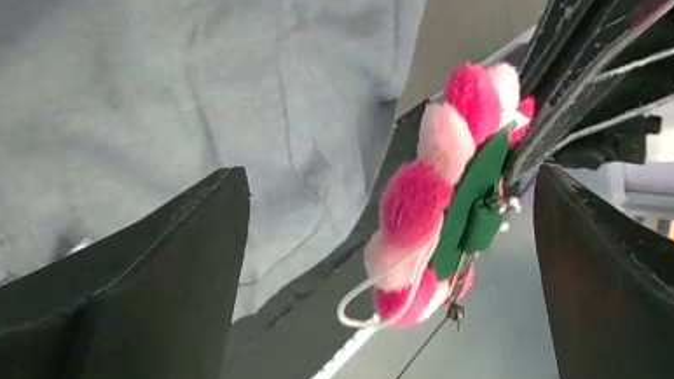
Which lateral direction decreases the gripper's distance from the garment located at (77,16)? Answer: left
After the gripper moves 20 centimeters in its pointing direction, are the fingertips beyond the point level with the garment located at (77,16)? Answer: yes
